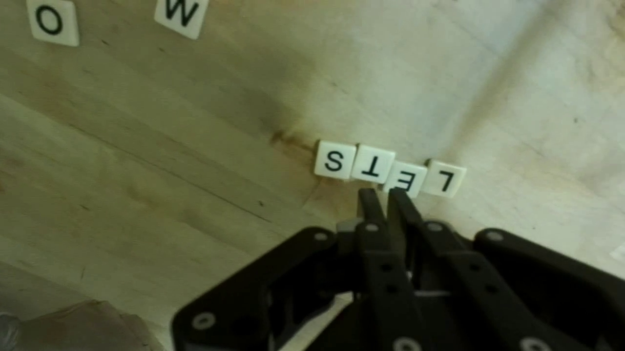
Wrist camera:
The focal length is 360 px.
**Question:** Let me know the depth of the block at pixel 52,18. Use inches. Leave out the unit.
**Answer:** 6.1

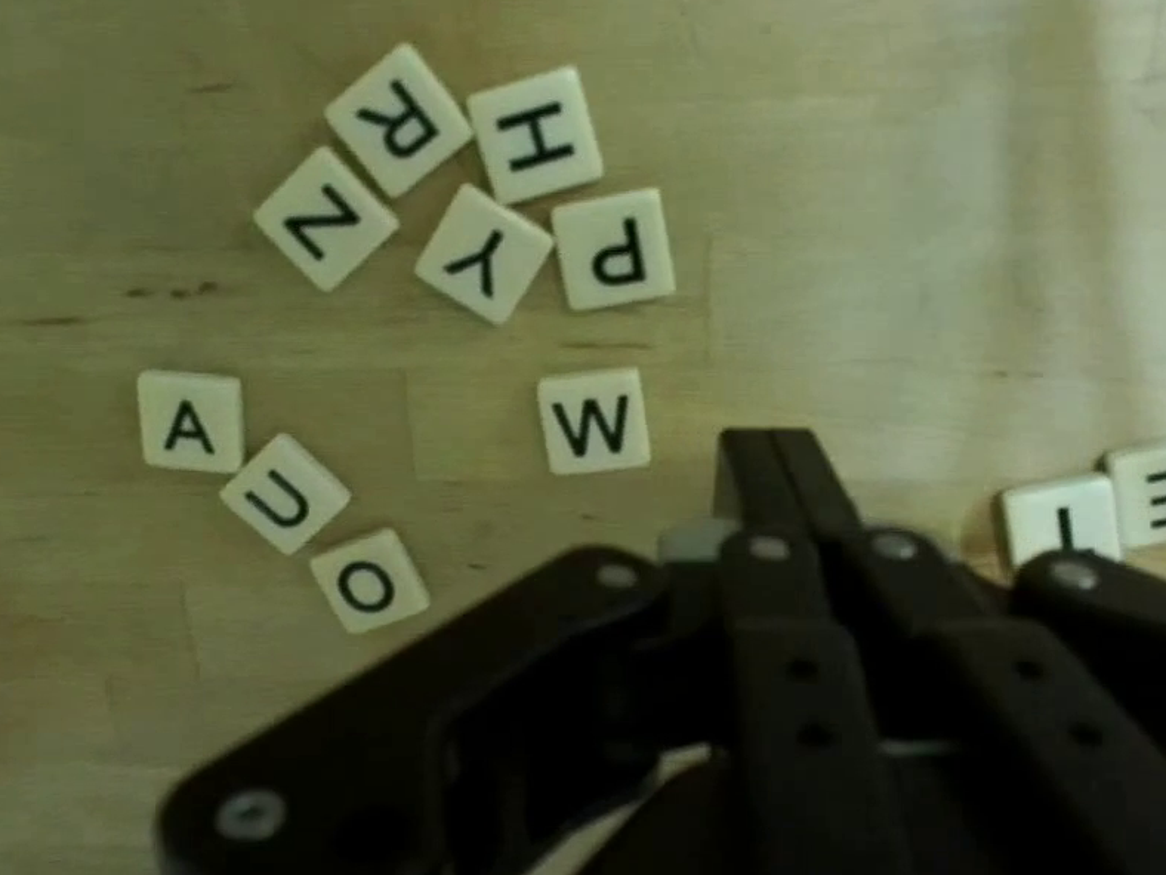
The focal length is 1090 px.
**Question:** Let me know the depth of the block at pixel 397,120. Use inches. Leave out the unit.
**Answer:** 7.1

